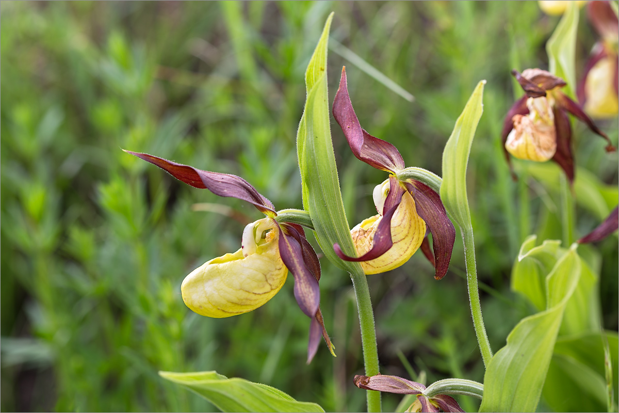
What's the length of the vector from the dark maroon petal at (212, 181) to the green sheath at flower base at (322, 161) (cm)? 3.7
The lady's slipper orchid flower at (251, 260) and the background orchid flower at (392, 204): distance (cm)? 5.2
How much distance separates the camera from the green stem at (475, 295) (cm)? 22.6
How far back from the lens is the spot at pixel (313, 151) (cm)? 21.9
